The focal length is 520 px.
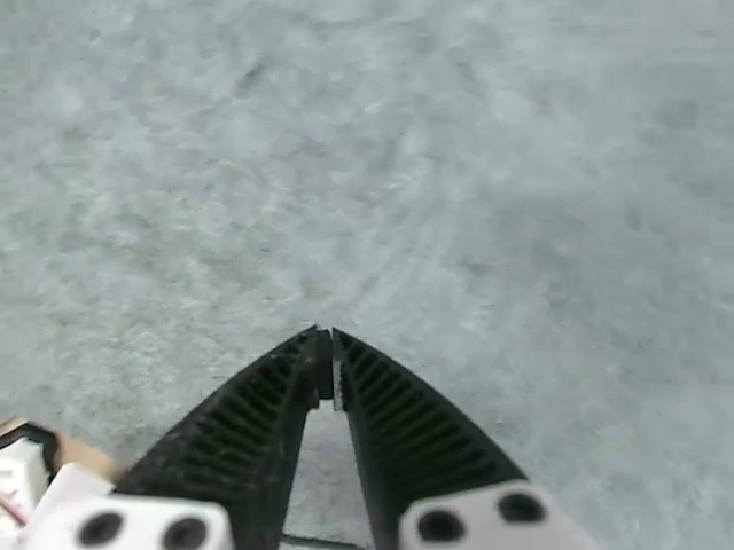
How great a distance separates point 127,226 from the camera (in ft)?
0.69

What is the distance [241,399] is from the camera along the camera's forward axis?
0.340 feet

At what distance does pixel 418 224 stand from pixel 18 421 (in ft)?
0.64

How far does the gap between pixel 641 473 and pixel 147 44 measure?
316 mm

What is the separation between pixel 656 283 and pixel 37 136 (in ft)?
0.90

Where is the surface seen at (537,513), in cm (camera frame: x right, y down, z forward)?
(2.6, 3.6, 7.7)

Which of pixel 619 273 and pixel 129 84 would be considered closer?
pixel 129 84

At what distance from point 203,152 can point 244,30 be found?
0.159 feet

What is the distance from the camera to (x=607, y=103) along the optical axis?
0.22 meters

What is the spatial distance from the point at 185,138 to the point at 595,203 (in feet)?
0.58

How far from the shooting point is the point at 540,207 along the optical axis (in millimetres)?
231

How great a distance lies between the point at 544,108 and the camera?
0.22 m

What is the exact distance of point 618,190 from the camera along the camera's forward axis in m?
0.23

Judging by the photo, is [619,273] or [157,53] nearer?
[157,53]

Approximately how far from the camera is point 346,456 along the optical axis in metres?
0.26

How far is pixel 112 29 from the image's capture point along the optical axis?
19.0 cm

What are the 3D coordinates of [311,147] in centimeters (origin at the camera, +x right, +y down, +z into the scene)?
(-2.0, -4.9, 21.1)

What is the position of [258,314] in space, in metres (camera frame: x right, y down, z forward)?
(-0.045, 0.020, 0.229)

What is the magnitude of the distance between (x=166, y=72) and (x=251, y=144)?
0.04 metres

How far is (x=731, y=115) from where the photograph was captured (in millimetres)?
227

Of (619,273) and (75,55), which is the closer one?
(75,55)
